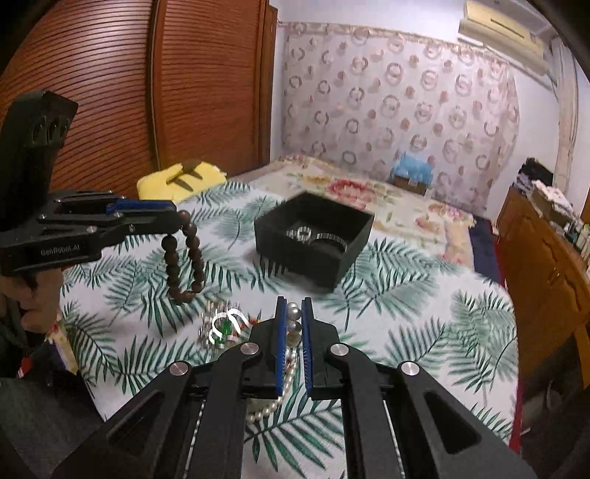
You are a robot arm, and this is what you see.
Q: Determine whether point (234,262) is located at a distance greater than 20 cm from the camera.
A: Yes.
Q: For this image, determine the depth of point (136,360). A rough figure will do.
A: 17 cm.
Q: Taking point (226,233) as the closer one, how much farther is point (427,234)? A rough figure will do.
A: 56 cm.
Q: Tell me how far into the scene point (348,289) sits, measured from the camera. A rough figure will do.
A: 28 cm.
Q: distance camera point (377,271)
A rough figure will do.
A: 31 cm.
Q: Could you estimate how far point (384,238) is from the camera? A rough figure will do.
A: 38 cm.
